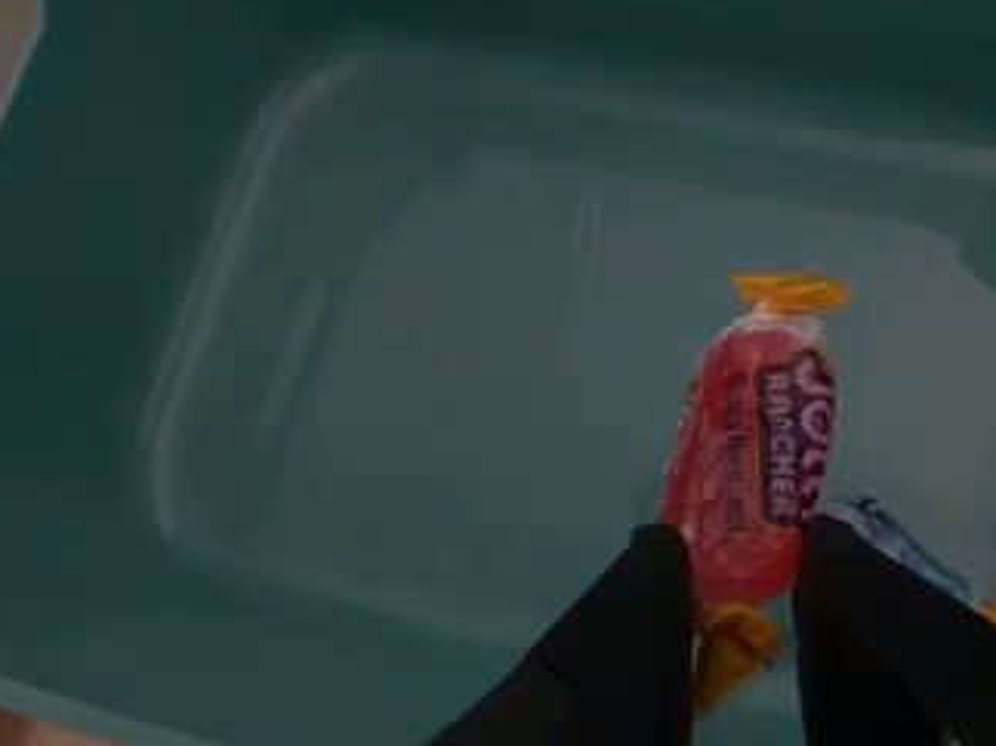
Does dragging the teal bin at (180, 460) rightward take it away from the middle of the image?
no
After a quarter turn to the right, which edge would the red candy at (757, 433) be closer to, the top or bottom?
bottom
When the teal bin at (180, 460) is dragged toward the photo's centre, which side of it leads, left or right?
right
